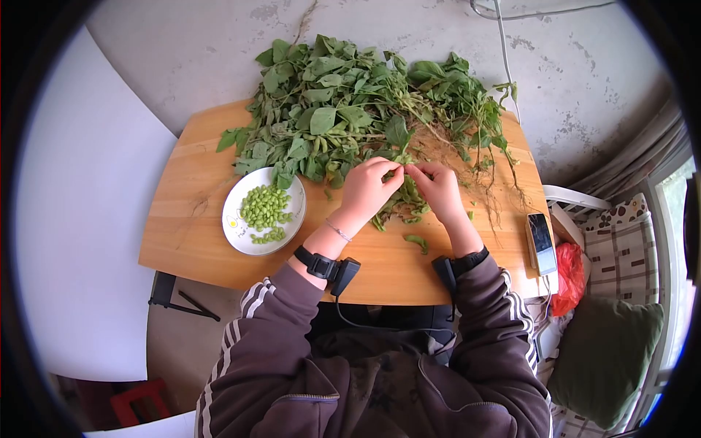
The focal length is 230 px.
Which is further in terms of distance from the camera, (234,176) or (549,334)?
(549,334)

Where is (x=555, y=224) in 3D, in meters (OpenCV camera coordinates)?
(0.797, -0.022, 0.654)

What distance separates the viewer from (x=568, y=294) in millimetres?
548

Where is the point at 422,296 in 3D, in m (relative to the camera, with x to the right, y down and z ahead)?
(0.119, 0.127, 0.404)

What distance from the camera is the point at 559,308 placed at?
1.924 ft

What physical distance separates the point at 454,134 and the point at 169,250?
2.693 ft

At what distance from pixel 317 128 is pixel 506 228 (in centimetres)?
47.8

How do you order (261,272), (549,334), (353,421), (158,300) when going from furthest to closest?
1. (158,300)
2. (549,334)
3. (261,272)
4. (353,421)

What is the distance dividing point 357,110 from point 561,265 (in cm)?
96.3

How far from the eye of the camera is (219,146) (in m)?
0.538

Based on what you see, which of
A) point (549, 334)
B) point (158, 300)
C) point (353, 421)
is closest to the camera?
point (353, 421)

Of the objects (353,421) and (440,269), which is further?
(440,269)

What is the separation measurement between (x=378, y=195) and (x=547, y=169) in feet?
3.459

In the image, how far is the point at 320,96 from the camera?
39.3 centimetres

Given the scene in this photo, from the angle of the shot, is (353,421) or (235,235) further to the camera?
(235,235)

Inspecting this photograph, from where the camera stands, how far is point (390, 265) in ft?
1.374

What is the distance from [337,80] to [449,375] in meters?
0.553

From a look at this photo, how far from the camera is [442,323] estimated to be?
1.761ft

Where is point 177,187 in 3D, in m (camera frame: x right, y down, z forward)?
(-0.541, -0.124, 0.495)

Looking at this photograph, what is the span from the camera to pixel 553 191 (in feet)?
1.965

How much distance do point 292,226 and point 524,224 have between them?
1.757ft

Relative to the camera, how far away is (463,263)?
0.354 metres

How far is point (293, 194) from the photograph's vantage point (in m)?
0.458
